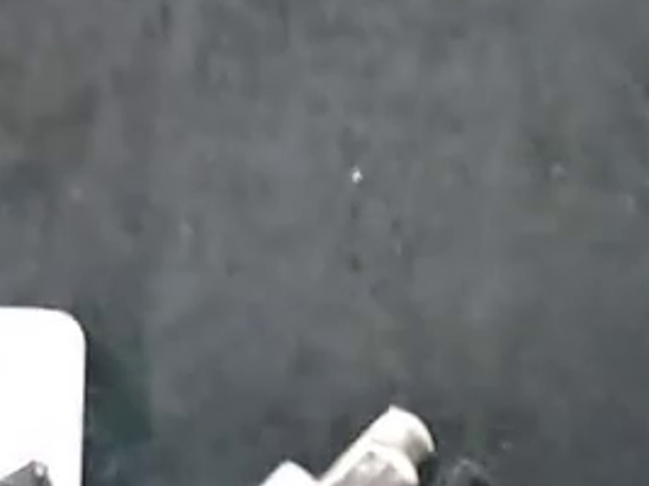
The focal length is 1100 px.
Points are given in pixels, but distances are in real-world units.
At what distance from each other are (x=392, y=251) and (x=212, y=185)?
0.074ft

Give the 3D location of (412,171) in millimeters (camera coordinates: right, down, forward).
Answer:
(10, -8, 131)

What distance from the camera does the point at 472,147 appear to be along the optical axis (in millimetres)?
130

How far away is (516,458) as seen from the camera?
0.420 ft

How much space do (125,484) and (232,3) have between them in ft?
0.195

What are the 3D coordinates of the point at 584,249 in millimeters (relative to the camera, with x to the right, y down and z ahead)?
(28, 1, 128)

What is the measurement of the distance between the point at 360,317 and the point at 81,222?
0.036 m

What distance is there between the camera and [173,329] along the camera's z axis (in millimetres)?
133

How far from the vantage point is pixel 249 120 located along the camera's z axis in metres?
0.133

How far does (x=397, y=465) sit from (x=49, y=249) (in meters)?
0.050

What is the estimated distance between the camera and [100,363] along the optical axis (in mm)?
134

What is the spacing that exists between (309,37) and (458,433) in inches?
1.92

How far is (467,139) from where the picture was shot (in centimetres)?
13.0

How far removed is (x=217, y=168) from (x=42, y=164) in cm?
2.2

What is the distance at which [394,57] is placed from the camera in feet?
0.431

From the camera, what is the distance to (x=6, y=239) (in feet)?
0.447

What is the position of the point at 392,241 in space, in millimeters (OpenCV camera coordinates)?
(8, 0, 131)

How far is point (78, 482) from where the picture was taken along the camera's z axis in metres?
0.125
